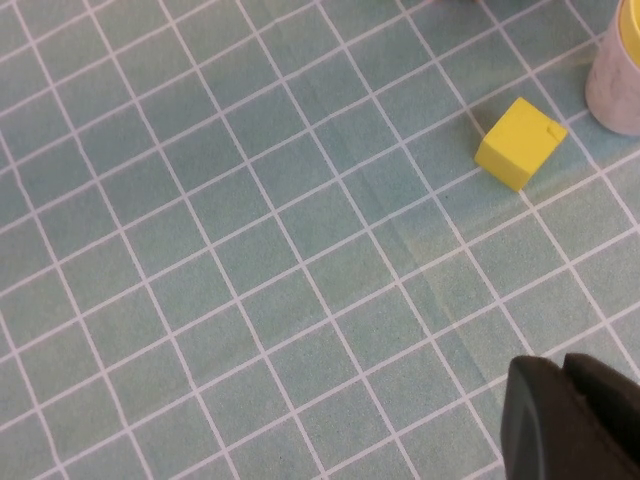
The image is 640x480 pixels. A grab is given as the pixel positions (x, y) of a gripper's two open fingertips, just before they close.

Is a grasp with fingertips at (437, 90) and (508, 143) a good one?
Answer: No

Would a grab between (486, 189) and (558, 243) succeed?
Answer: No

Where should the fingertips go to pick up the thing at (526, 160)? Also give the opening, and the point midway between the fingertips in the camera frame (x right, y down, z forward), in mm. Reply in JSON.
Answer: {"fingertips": [[478, 125], [553, 180]], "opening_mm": 58, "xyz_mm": [121, -59, 384]}

